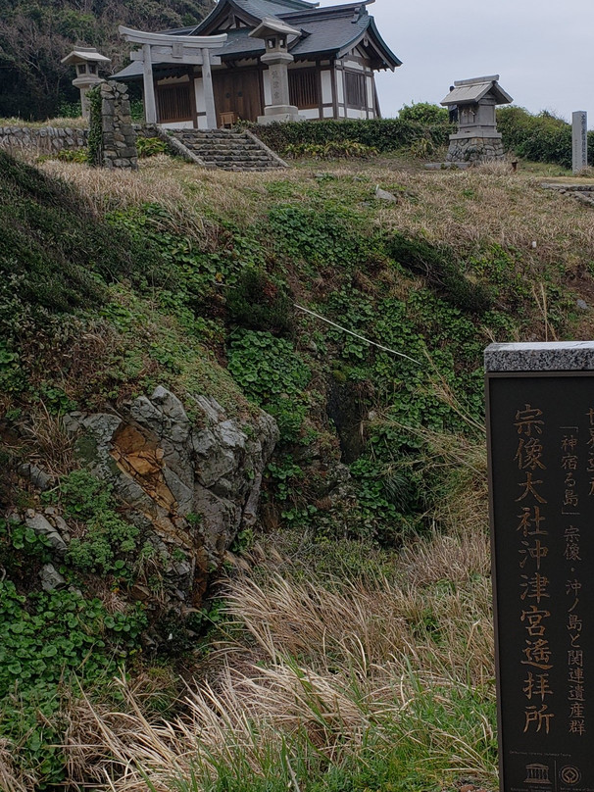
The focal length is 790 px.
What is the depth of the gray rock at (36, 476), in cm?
645.3
